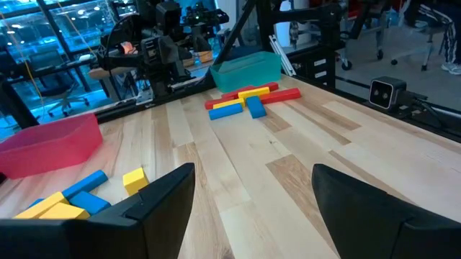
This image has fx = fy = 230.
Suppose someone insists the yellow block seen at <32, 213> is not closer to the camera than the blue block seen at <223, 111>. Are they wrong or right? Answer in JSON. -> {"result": "wrong"}
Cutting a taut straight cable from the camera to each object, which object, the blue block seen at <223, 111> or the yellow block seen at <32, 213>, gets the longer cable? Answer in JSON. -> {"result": "the blue block"}
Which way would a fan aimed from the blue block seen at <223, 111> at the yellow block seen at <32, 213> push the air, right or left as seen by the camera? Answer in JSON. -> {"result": "left"}
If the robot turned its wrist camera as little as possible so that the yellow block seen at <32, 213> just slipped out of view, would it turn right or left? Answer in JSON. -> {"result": "right"}
